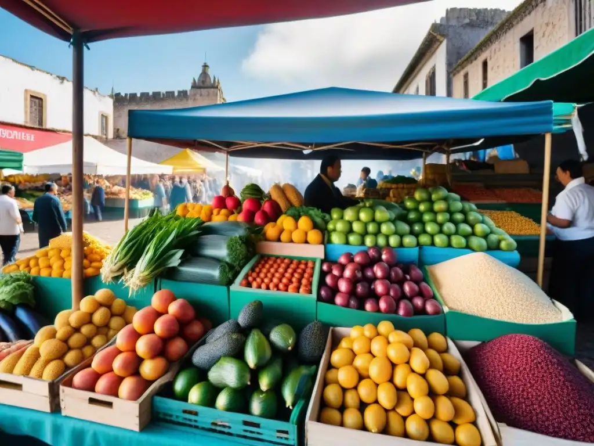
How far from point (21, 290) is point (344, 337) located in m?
2.89

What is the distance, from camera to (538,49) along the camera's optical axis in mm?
8531

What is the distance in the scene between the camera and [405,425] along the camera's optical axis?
152 cm

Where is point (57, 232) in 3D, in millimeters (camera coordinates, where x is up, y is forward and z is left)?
(-198, 6707, 4944)

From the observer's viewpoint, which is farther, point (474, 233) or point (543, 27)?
point (543, 27)

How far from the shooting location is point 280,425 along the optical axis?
4.92ft

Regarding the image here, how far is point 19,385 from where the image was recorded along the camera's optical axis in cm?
180

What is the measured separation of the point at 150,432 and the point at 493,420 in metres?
1.60

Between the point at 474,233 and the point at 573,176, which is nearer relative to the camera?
the point at 474,233

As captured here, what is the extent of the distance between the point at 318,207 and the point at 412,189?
218 centimetres

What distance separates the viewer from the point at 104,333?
7.39 ft

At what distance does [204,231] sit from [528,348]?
2.62 meters

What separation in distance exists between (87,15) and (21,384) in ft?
7.86

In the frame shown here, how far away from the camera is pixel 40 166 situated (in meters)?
9.00

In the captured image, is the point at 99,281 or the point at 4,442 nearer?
the point at 4,442

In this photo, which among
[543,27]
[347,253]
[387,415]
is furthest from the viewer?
[543,27]

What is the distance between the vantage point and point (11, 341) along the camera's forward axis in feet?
8.89

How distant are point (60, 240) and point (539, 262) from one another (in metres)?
4.75

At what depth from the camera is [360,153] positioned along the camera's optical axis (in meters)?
6.68

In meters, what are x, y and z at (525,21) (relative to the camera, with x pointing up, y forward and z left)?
(5.67, 9.13, -6.42)

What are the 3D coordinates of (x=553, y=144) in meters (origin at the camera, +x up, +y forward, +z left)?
(1.74, 7.23, -5.71)

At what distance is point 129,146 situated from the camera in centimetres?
322

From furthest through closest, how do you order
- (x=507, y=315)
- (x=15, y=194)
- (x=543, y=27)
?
1. (x=15, y=194)
2. (x=543, y=27)
3. (x=507, y=315)
